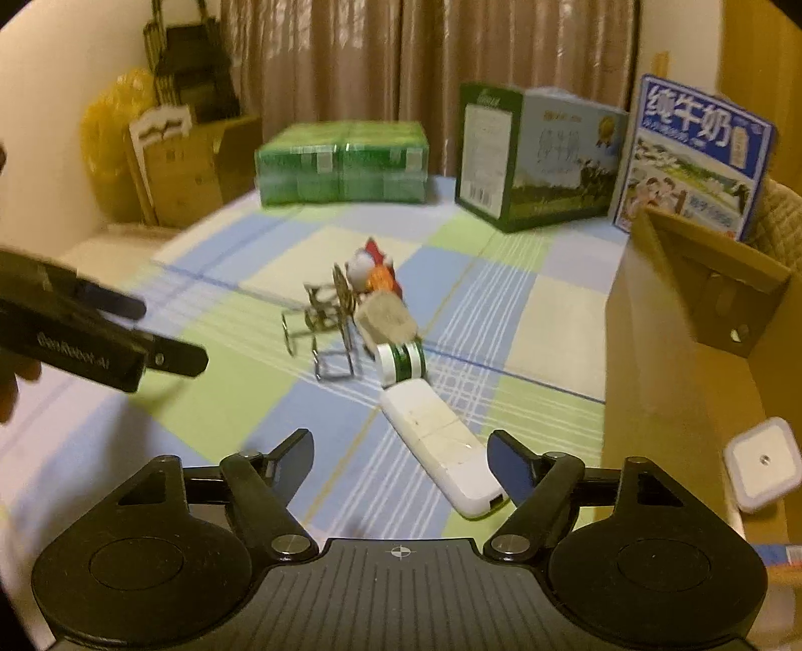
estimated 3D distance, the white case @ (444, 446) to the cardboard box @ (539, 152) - 0.404 m
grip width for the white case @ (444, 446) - 0.037 m
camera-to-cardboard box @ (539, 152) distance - 0.423 m
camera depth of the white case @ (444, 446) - 0.226 m
